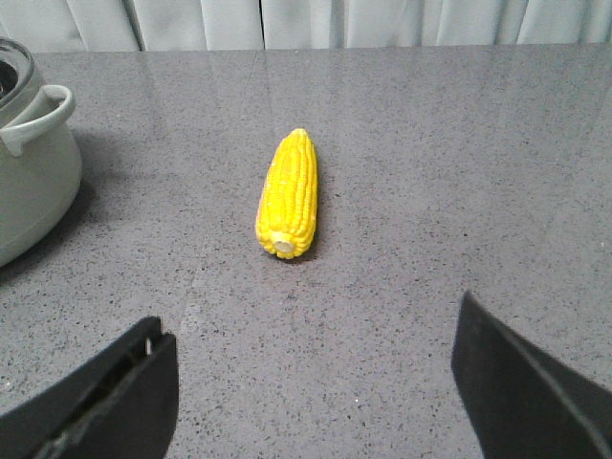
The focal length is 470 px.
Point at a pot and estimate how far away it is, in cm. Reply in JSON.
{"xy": [39, 150], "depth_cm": 39.2}
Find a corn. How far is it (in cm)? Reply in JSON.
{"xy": [285, 224], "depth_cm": 38.6}
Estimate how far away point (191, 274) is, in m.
0.405
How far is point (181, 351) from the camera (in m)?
0.350
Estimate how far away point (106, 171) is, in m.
0.520
